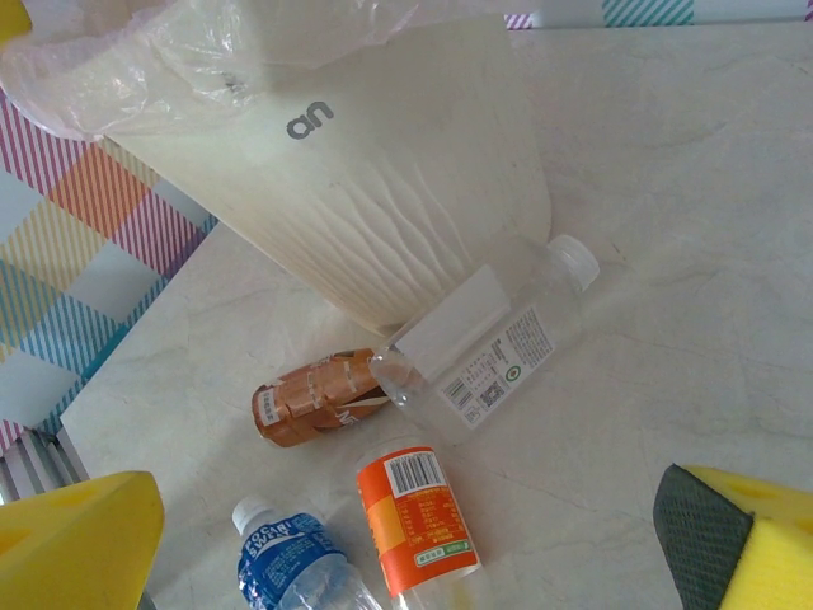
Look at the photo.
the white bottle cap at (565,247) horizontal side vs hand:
right
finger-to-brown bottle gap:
29.3 cm
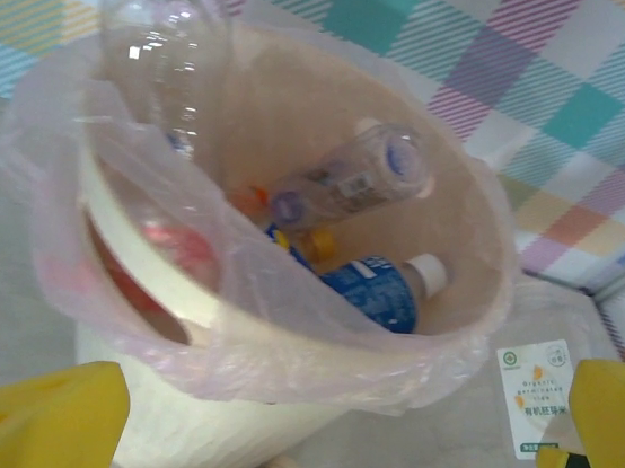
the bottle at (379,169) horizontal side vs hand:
right
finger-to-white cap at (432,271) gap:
23.3 cm
